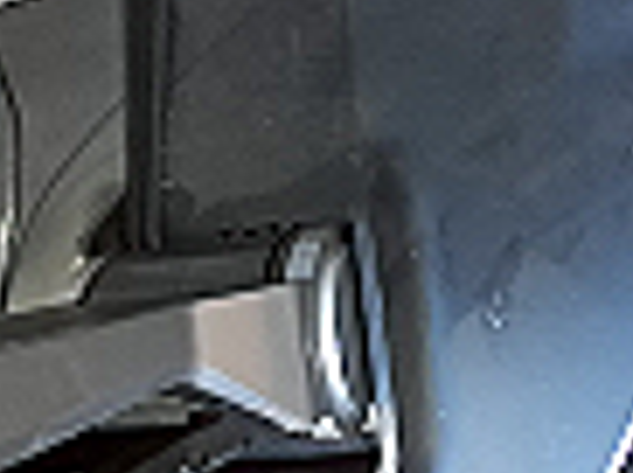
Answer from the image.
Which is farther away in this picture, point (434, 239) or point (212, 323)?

point (434, 239)

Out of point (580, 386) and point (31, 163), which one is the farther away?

point (31, 163)

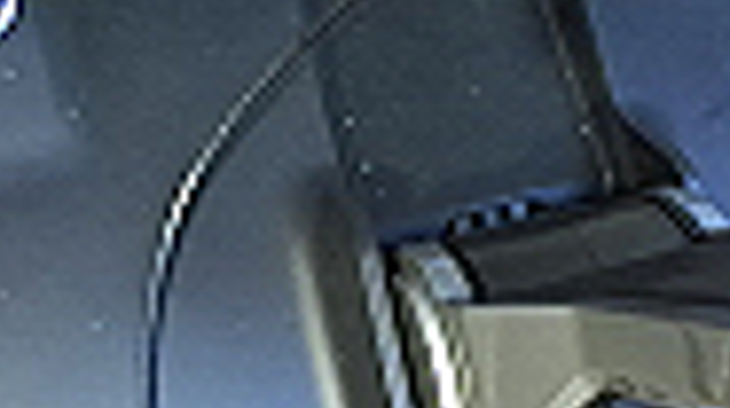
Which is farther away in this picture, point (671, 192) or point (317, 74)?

point (317, 74)

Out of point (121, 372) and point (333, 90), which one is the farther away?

point (333, 90)

